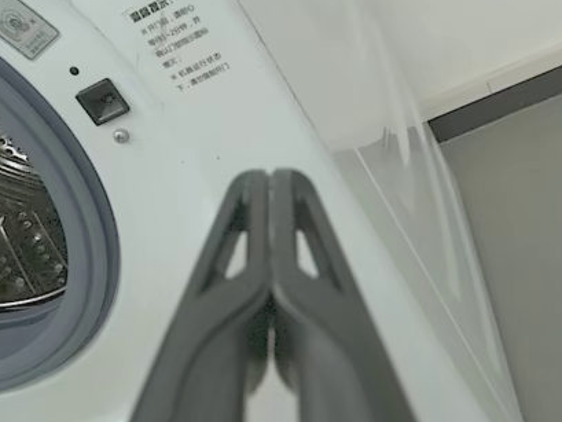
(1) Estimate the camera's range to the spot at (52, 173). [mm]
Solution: 391 mm
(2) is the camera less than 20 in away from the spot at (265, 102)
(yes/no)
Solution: Yes
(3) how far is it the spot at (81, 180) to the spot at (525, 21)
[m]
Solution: 0.74 m
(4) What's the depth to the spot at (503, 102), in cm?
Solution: 100 cm
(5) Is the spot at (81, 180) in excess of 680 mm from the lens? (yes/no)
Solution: No
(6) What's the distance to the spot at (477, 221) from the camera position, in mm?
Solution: 883 mm
